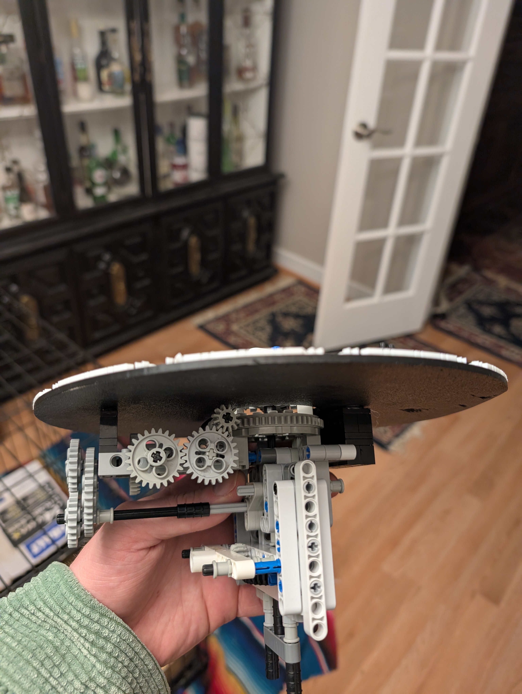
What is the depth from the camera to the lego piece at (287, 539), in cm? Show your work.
Edges: (282, 480), (290, 614)
Physical size across the view ≈ 6.0 cm
Size in the image = √((290 - 282)² + (614 - 480)²) = 134 px
Focal length ≈ 480 px
Depth = focal length · physical size / size in the image = 480 · 6.0 / 134 = 21.5 cm
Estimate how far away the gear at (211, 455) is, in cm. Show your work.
Edges: (207, 426), (206, 484)
Physical size across the view ≈ 2.6 cm
Size in the image = √((207 - 206)² + (484 - 426)²) = 58 px
Depth = focal length · physical size / size in the image = 480 · 2.6 / 58 = 21.5 cm
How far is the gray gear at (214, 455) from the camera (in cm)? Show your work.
Edges: (207, 425), (207, 484)
Physical size across the view ≈ 2.6 cm
Size in the image = 484 - 425 = 59 px
Depth = focal length · physical size / size in the image = 480 · 2.6 / 59 = 21.2 cm
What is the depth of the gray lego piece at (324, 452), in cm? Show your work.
Edges: (299, 452), (356, 452)
Physical size across the view ≈ 2.9 cm
Size in the image = 356 - 299 = 57 px
Depth = focal length · physical size / size in the image = 480 · 2.9 / 57 = 24.4 cm
